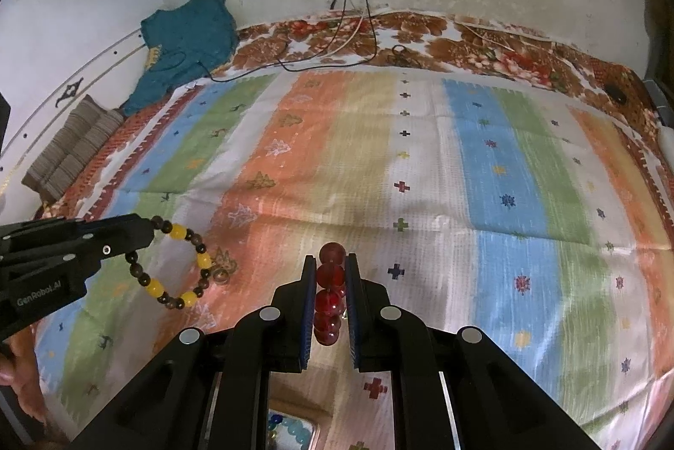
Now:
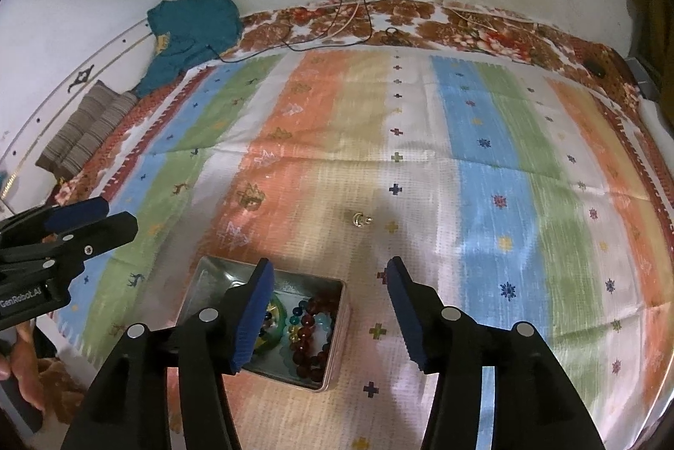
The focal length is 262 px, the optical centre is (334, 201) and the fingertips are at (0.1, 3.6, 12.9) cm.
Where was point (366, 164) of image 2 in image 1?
[361, 233]
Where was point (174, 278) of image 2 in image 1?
[138, 354]
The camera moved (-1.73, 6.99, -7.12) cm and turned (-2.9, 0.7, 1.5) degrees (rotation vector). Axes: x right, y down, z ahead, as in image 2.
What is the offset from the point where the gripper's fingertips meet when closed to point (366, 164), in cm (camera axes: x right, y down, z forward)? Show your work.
Match in image 1: (361, 233)
Lens distortion: small
With the camera's turn undone = (361, 233) rotated by (2.9, -0.7, -1.5) degrees = (358, 219)
Shift in y = 219 − 164 = 55 px
Pixels from centre = 219 − 201 = 18 px
Depth = (focal length × move down − pixels from centre × move ahead) ÷ shift = (262 × 6.99 − 18 × (-7.12)) ÷ 55 = (1831.38 − (-128.16)) ÷ 55 = 1959.54 ÷ 55 = 35.6 cm
Right of the camera ≈ 4.5 cm
Down from the camera ≈ -5.1 cm
Offset = (right, down, depth) − fingertips = (4.5, -5.1, 35.6) − (0.1, 3.6, 12.9) = (4.4, -8.7, 22.7) cm
Between the fingers? no
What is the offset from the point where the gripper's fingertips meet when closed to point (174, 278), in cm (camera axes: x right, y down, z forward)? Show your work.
Match in image 1: (138, 354)
Lens distortion: too large to triangulate
Depth ≈ 26.9 cm
Right of the camera ≈ -19.7 cm
Down from the camera ≈ 9.5 cm
Offset = (right, down, depth) − fingertips = (-19.7, 9.5, 26.9) − (0.1, 3.6, 12.9) = (-19.8, 5.9, 14.0) cm
Between the fingers? no
